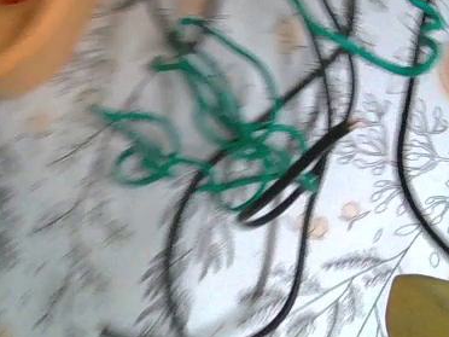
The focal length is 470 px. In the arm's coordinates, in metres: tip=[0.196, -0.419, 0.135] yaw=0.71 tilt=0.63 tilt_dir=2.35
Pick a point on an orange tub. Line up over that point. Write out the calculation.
Orange tub: at (15, 52)
Where the gripper would land: (193, 256)
Error right in the image ≈ -0.058 m
Error up in the image ≈ 0.074 m
Image right, in the arm's axes = (cos(yaw), sin(yaw)) = (cos(0.71), sin(0.71)) = (0.758, 0.652)
Image up, in the arm's axes = (-sin(yaw), cos(yaw)) = (-0.652, 0.758)
Move = error right * image right + error up * image up = -0.058 * (0.758, 0.652) + 0.074 * (-0.652, 0.758) = (-0.092, 0.018) m
Target = tip + move = (0.196, -0.419) + (-0.092, 0.018) = (0.104, -0.401) m
Length of the move = sqrt((-0.092)^2 + 0.018^2) = 0.094 m
Lined up before moving (within 0.02 m)? 0.094 >= 0.02, so no
